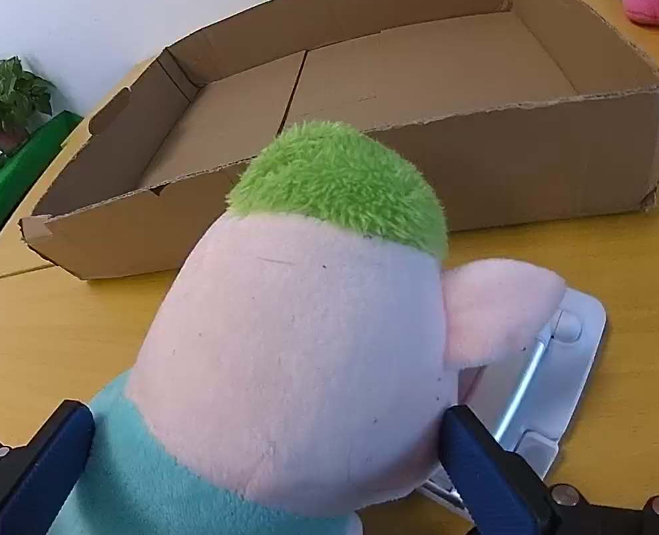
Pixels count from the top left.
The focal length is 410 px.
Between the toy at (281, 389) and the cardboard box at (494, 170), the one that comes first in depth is the toy.
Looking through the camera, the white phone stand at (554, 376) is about 139 mm away.
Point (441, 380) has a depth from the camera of 101 mm.
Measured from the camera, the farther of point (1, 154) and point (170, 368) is point (1, 154).
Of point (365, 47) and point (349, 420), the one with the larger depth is point (365, 47).
